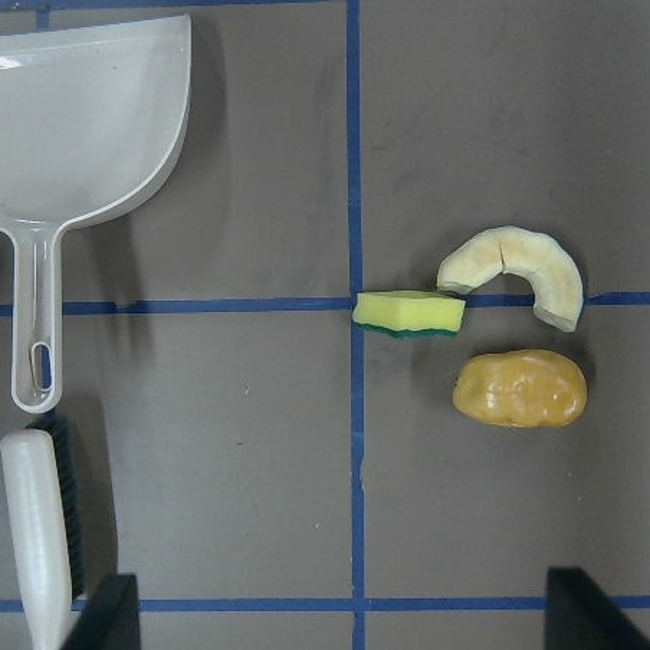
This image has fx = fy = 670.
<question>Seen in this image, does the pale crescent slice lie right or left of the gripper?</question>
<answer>Right</answer>
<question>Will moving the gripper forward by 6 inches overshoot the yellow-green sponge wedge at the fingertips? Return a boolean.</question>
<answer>False</answer>
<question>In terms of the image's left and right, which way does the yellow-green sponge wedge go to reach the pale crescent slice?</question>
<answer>Right</answer>
